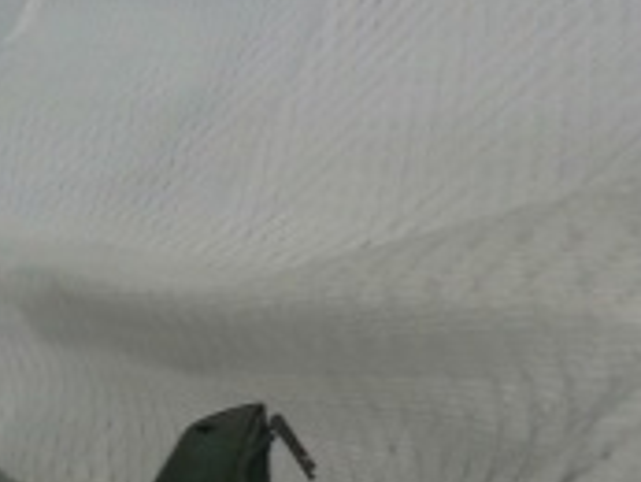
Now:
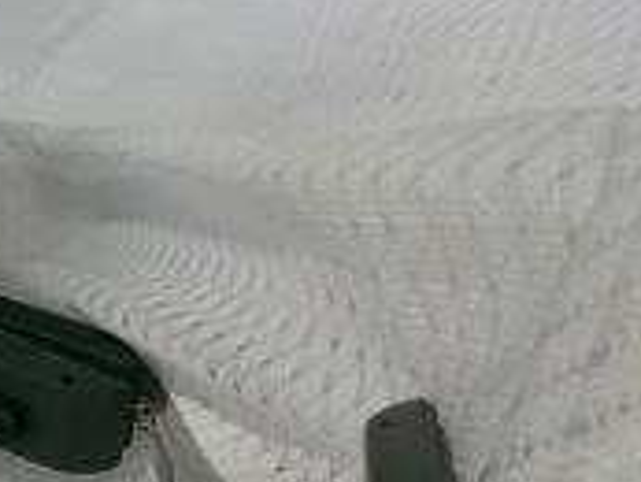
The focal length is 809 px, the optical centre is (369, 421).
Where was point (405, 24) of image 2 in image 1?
[345, 93]
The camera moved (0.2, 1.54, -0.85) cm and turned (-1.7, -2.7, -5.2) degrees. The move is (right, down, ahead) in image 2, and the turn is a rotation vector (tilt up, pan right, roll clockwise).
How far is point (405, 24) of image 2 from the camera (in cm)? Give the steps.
In image 1: (345, 93)
Lens distortion: small
With the camera's turn undone = (345, 93) rotated by (1.7, 2.7, 5.2) degrees = (414, 65)
Shift in y = 65 - 24 = 41 px
Pixels from centre = 65 - 421 = -356 px
Depth = (focal length * move down - pixels from centre * move ahead) / shift = (809 * 1.54 - (-356) * (-0.85)) / 41 = (1245.86 - 302.6) / 41 = 943.26 / 41 = 23.0 cm
